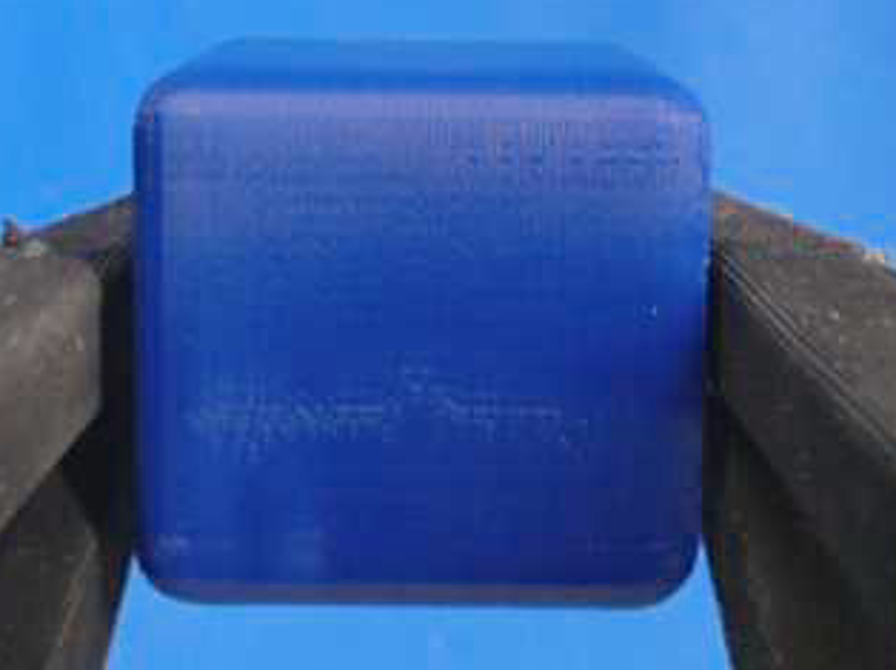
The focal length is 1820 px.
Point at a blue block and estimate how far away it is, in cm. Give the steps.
Pixel: (420, 317)
Endpoints: (136, 320), (707, 325)
Apparent size = √((707 - 136)² + (325 - 320)²) = 571 px
True size ≈ 4.1 cm
Distance from the camera = focal length × true size / apparent size = 1820 × 4.1 / 571 = 13.1 cm
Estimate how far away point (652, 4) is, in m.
0.364
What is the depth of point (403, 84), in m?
0.131
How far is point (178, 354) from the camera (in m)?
0.131
